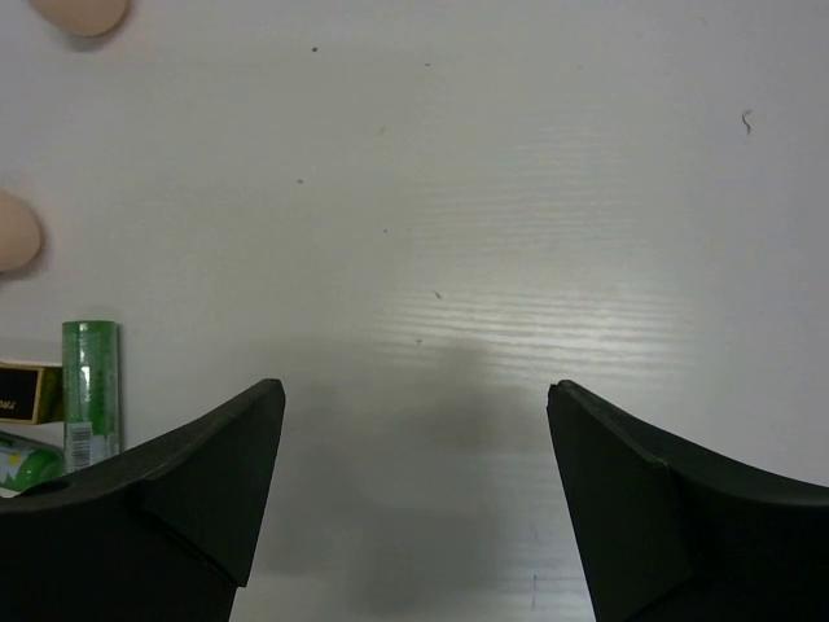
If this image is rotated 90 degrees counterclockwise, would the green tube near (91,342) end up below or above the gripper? below
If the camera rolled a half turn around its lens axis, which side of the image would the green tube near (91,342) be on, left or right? right
